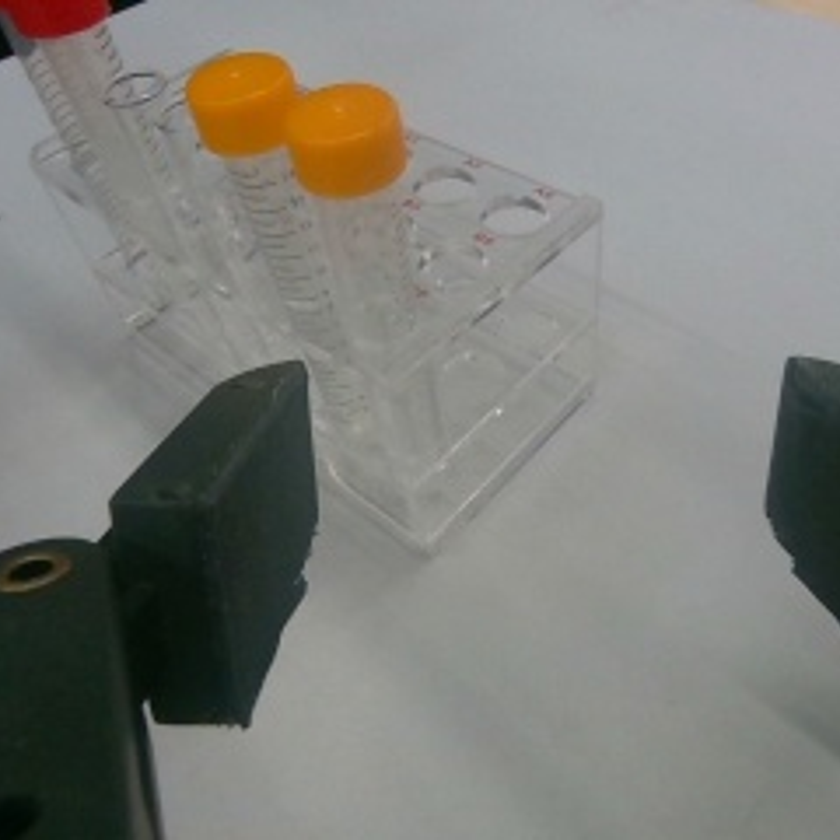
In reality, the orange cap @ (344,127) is 2 cm wide.
